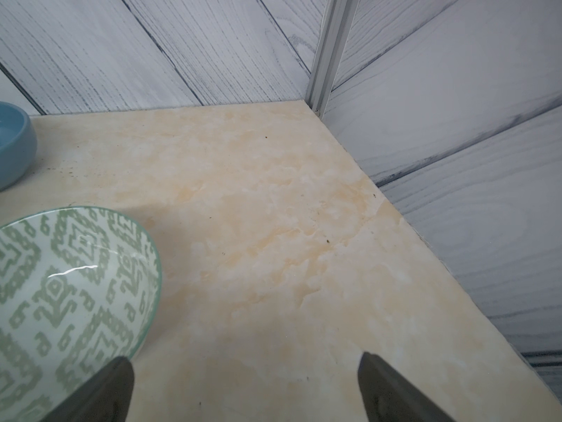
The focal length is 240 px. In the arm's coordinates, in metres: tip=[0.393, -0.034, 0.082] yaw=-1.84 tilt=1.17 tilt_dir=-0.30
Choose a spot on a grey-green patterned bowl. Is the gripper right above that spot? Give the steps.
Grey-green patterned bowl: pixel (39, 304)
Going straight down, the gripper lands at: (239, 387)
Error right in the image ≈ -0.133 m
Error up in the image ≈ 0.038 m
Image right, in the arm's axes = (cos(yaw), sin(yaw)) = (cos(-1.84), sin(-1.84)) = (-0.266, -0.964)
Image up, in the arm's axes = (-sin(yaw), cos(yaw)) = (0.964, -0.266)
Move = error right · image right + error up · image up = -0.133 · (-0.266, -0.964) + 0.038 · (0.964, -0.266) = (0.072, 0.118) m
New position = tip + move = (0.393, -0.034) + (0.072, 0.118) = (0.465, 0.084) m
Length of the move = √(0.072² + 0.118²) = 0.138 m
Lined up (within 0.02 m)? 0.138 ≥ 0.02, so no
